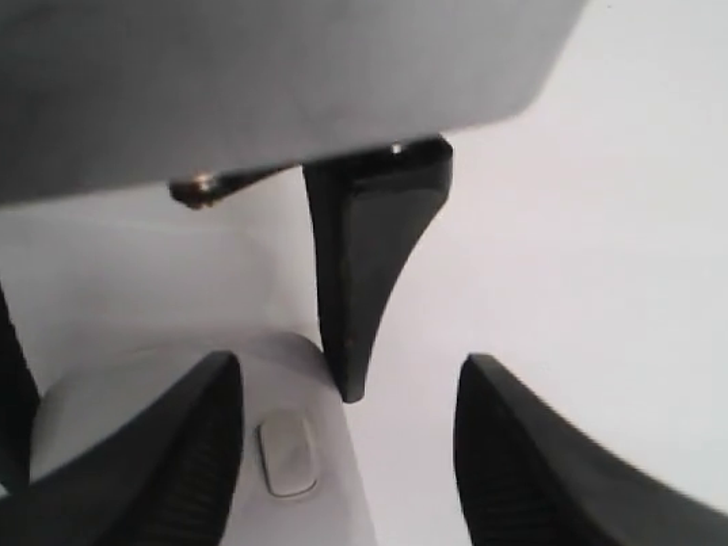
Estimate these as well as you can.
the spot at 568,453-the spot at 551,297 closer to camera: spot at 568,453
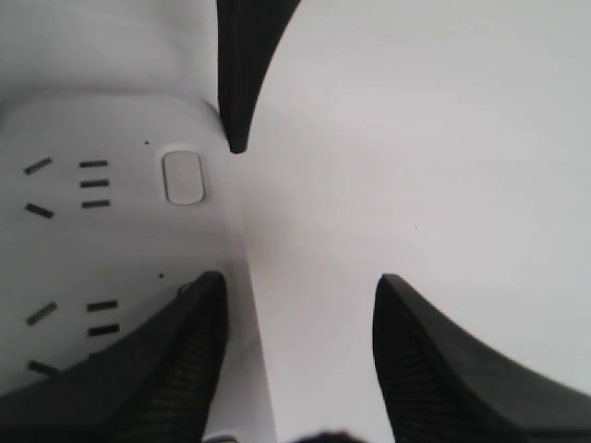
the spot at 128,77-the spot at 90,212 closer to camera: spot at 90,212
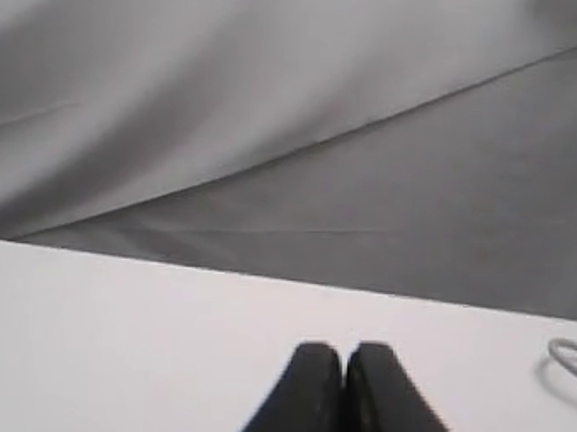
the spot at 399,334-the spot at 550,409 closer to camera: spot at 550,409
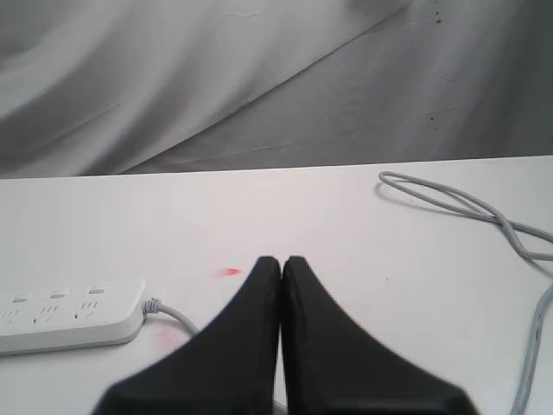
the spot at 467,43-the spot at 399,241 closer to camera: spot at 399,241
